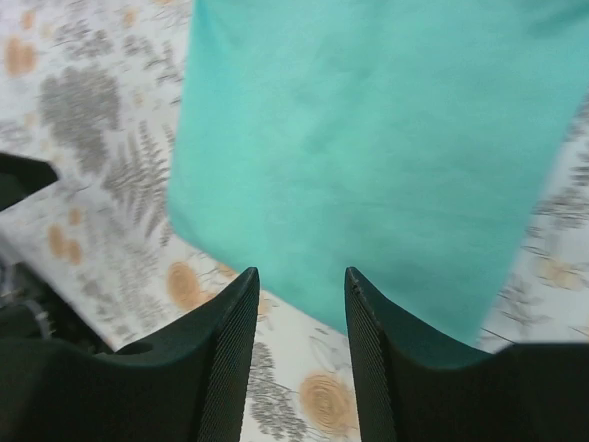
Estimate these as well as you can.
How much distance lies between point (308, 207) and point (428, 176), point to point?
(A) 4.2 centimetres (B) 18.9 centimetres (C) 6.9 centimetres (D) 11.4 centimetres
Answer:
(C)
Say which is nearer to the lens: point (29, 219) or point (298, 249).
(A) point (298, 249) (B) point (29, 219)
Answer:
(A)
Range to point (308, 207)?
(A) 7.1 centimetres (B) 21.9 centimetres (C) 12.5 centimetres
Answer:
(B)
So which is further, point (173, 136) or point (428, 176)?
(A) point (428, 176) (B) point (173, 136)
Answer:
(B)
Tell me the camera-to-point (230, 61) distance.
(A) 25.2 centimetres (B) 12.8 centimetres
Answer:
(A)
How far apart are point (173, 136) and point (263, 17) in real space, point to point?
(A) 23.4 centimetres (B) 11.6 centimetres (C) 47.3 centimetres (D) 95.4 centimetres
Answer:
(B)
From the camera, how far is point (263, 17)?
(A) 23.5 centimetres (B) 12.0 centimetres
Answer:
(A)
